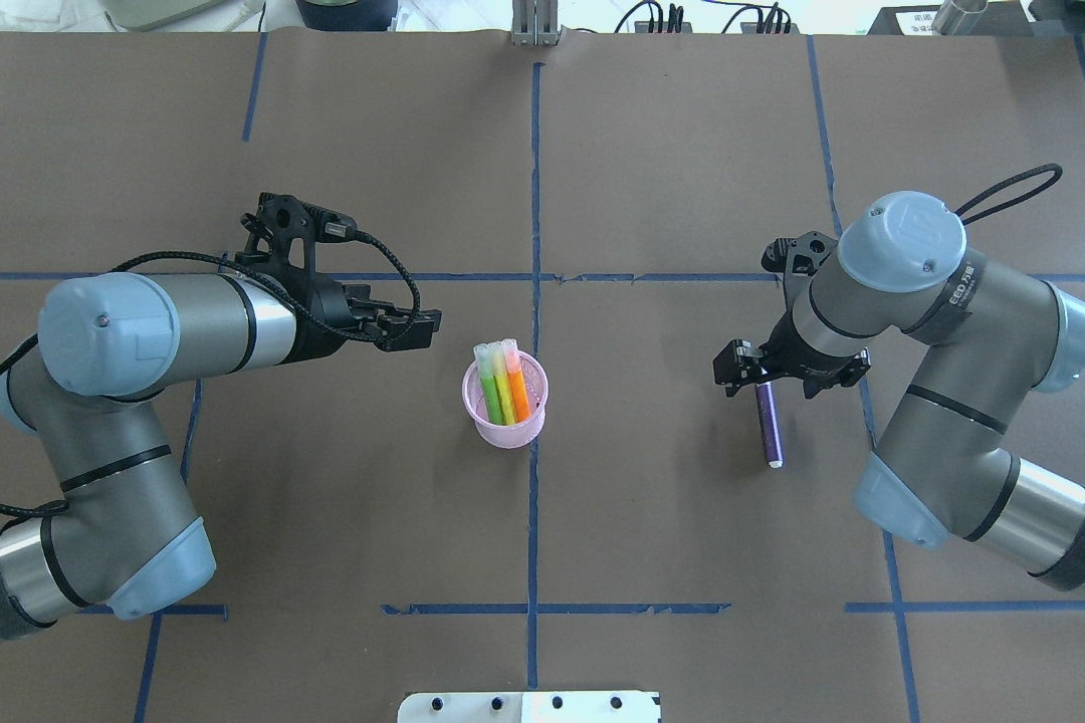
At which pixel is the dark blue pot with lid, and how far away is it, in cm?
(318, 14), 111.1 cm
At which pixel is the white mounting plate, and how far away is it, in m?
(417, 706), 0.710 m
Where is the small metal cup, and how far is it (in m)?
(952, 17), 1.076 m
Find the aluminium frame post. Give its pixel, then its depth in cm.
(533, 22), 99.4 cm
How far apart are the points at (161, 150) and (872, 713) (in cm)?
111.2
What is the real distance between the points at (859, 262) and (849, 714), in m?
0.483
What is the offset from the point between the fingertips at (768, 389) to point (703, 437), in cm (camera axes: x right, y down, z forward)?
-6.9, 5.7, 2.2
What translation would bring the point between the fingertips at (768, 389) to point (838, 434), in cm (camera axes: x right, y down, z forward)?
9.0, 5.4, 2.5
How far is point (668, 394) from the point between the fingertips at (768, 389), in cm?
11.5
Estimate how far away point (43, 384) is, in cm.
48.2
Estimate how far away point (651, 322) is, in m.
0.880
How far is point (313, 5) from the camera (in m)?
1.100
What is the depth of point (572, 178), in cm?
94.8
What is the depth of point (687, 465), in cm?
81.5
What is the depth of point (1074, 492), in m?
0.506
